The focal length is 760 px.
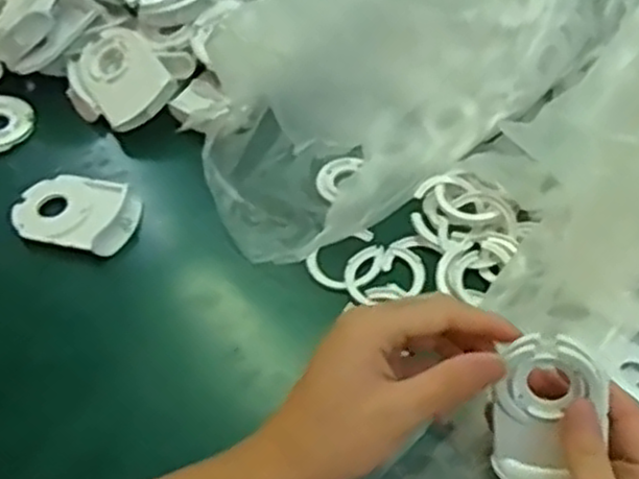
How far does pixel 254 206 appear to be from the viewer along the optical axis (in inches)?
21.20

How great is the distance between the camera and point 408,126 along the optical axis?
21.18 inches

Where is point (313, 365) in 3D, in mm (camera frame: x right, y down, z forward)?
(-2, 61, 366)

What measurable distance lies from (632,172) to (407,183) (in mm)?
146

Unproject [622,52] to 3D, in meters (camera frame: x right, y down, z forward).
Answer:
(0.208, -0.129, 0.511)

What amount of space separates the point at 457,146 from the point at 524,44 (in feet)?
0.31

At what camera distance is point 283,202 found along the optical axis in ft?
1.78

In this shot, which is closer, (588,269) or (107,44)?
(588,269)

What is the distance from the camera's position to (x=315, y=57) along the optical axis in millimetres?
566

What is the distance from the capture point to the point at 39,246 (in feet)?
1.76

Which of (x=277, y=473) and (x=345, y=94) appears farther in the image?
(x=345, y=94)

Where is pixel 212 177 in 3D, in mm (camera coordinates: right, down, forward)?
(-73, -42, 536)

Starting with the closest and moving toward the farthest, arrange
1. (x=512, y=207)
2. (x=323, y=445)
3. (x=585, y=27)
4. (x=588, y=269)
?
(x=323, y=445), (x=588, y=269), (x=512, y=207), (x=585, y=27)

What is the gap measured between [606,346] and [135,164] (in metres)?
0.37

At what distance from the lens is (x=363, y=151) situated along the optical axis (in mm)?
540

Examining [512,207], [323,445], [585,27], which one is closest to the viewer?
[323,445]

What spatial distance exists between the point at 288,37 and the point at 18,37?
0.687ft

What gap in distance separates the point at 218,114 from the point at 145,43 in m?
0.10

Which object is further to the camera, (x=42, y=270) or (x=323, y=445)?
(x=42, y=270)

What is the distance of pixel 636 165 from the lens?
1.472 feet

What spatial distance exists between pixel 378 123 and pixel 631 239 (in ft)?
0.62

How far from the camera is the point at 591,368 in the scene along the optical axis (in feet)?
1.16

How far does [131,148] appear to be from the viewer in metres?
0.60
